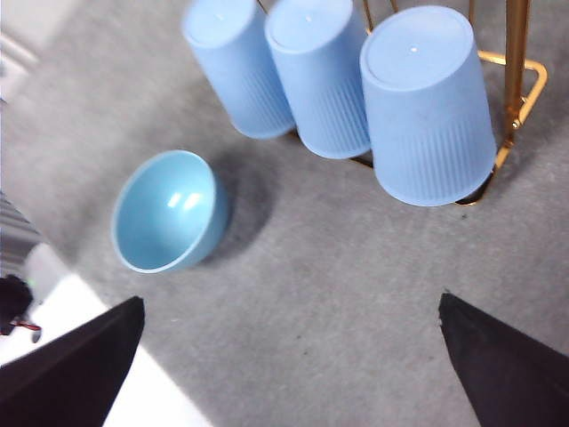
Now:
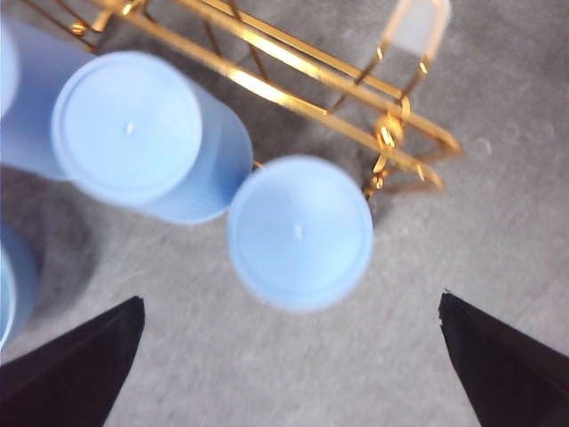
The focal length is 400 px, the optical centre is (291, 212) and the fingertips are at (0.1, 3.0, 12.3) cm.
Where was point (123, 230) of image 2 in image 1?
[290, 191]
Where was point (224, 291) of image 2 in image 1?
[365, 238]
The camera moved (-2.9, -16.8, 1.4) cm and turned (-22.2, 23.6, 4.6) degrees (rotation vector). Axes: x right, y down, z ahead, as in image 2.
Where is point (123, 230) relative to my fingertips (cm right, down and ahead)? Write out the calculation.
Match in image 1: (290, 191)
Lens distortion: small
Without the rotation = (290, 191) rotated by (22.2, -23.6, -4.6) degrees = (93, 18)
Shift in y = 18 − 230 = -212 px
Pixels from centre = 18 − 212 = -194 px
Depth = (focal length × move down − pixels from centre × move ahead) ÷ shift = (400 × (-16.8) − (-194) × 1.4) ÷ (-212) = (-6720 − (-271.6)) ÷ (-212) = -6448.4 ÷ (-212) = 30.4 cm
Right of the camera = (x − centre x) × depth ÷ focal length = (123 − 291) × 30.4 ÷ 400 = -12.8 cm
Down from the camera = (y − centre y) × depth ÷ focal length = (230 − 212) × 30.4 ÷ 400 = 1.4 cm
Offset = (right, down, depth) − fingertips = (-12.8, 1.4, 30.4) − (0.1, 3.0, 12.3) = (-12.9, -1.6, 18.1) cm
Between the fingers? no
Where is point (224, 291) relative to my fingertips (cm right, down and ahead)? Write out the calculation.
Match in image 1: (365, 238)
Lens distortion: small
Without the rotation = (365, 238) rotated by (22.2, -23.6, -4.6) degrees = (190, 76)
Shift in y = 76 − 291 = -215 px
Pixels from centre = 76 − 212 = -136 px
Depth = (focal length × move down − pixels from centre × move ahead) ÷ shift = (400 × (-16.8) − (-136) × 1.4) ÷ (-215) = (-6720 − (-190.4)) ÷ (-215) = -6529.6 ÷ (-215) = 30.4 cm
Right of the camera = (x − centre x) × depth ÷ focal length = (224 − 291) × 30.4 ÷ 400 = -5.1 cm
Down from the camera = (y − centre y) × depth ÷ focal length = (291 − 212) × 30.4 ÷ 400 = 6.0 cm
Offset = (right, down, depth) − fingertips = (-5.1, 6.0, 30.4) − (0.1, 3.0, 12.3) = (-5.2, 3.0, 18.1) cm
Between the fingers? no
